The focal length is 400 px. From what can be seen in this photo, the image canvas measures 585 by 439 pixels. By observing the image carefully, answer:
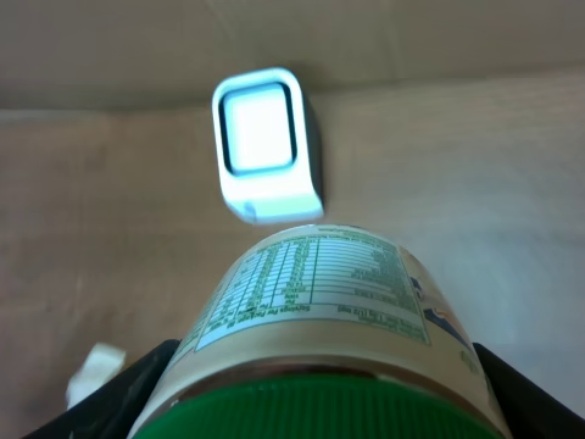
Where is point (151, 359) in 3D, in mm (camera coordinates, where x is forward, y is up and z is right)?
(83, -28, -28)

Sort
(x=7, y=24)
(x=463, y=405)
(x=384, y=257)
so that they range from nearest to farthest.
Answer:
(x=463, y=405) → (x=384, y=257) → (x=7, y=24)

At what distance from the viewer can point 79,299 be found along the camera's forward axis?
1.593ft

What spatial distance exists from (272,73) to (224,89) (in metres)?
0.049

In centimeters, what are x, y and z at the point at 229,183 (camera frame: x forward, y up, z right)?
(37.6, 3.4, -5.7)

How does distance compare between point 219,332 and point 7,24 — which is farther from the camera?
point 7,24

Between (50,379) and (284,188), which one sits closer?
(284,188)

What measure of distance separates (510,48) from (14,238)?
0.629 metres

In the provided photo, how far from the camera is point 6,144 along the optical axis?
0.619 meters

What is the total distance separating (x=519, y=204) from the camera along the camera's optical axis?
1.103 ft

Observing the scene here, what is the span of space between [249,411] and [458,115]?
389 mm

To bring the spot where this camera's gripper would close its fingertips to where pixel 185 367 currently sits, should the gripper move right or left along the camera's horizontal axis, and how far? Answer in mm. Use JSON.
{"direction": "left", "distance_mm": 27}

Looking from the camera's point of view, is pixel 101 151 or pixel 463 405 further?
pixel 101 151

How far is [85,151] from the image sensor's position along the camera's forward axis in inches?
21.81

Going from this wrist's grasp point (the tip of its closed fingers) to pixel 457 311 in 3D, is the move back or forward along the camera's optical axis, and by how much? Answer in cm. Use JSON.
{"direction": "forward", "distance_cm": 23.8}

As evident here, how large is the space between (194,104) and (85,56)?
4.87 inches

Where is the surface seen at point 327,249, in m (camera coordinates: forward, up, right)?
(0.093, -0.007, 0.008)

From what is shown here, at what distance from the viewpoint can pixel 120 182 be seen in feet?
1.694

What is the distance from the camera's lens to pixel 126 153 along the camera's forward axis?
0.527 m

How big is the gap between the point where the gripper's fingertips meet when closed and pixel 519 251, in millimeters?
299

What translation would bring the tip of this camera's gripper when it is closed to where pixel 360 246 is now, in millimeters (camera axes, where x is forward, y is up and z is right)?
(1, 28, 8)

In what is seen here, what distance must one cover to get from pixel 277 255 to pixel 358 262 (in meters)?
0.020

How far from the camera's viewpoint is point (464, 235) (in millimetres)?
347

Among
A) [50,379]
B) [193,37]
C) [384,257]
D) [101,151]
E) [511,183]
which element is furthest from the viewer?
[101,151]

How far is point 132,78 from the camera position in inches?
19.18

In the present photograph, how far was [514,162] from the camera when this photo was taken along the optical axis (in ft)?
1.139
